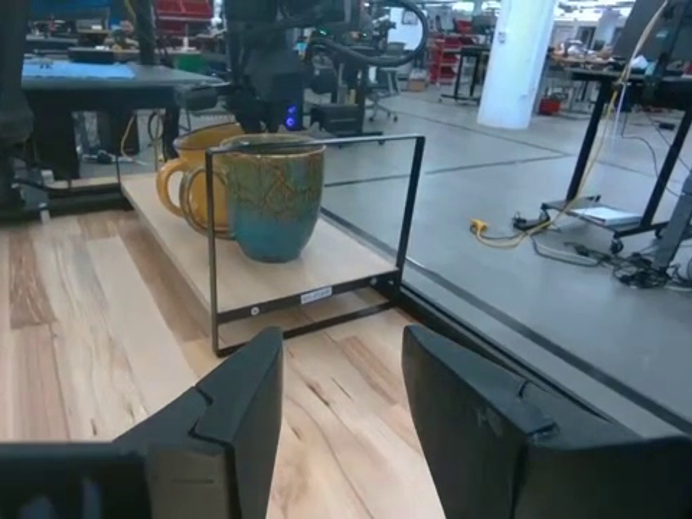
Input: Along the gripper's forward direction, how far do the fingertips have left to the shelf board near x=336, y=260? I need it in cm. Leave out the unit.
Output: 37
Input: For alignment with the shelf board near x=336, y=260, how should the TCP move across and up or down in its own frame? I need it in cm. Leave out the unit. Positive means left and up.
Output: -3, -12
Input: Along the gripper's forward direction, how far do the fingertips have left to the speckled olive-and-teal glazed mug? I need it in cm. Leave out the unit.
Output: 33
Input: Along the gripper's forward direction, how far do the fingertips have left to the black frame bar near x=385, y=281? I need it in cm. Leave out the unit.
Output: 35
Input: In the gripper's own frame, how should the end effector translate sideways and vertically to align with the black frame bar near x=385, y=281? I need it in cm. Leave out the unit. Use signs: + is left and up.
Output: -8, -13
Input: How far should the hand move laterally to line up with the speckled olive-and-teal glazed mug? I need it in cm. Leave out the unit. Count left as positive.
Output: +3
